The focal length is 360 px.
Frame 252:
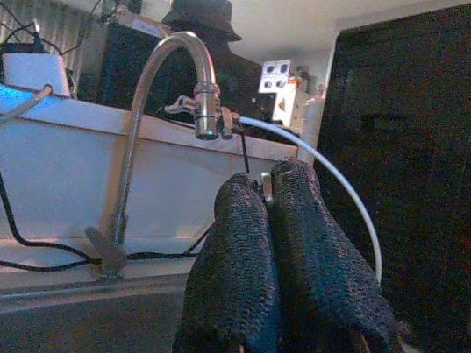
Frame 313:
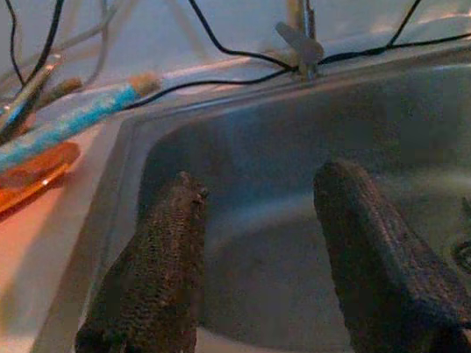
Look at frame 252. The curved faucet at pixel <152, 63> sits forty-three centimetres from the camera.
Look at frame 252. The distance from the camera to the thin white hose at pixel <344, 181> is forty-two centimetres.
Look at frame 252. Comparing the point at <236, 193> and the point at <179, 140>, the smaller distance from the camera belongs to the point at <236, 193>.
